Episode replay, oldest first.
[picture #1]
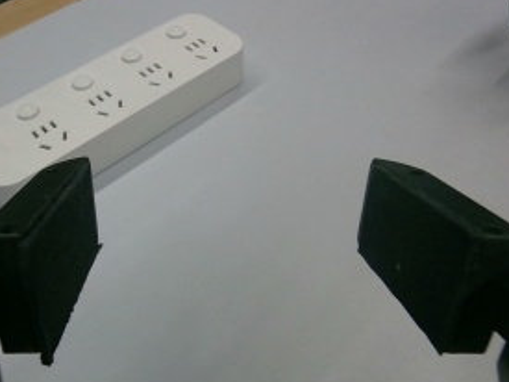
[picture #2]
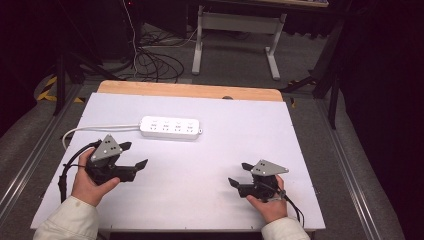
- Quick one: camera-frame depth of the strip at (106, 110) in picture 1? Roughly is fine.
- 0.25m
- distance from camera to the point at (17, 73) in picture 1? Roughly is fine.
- 0.32m
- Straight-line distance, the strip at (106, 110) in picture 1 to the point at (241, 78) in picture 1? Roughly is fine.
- 0.11m
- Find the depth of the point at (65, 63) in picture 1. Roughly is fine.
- 0.33m
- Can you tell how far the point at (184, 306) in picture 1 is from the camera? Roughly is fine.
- 0.21m
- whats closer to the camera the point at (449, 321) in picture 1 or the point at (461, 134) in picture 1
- The point at (449, 321) in picture 1
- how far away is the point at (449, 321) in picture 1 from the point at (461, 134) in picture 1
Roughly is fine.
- 0.24m
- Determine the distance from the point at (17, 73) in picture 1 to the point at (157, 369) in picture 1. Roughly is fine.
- 0.27m
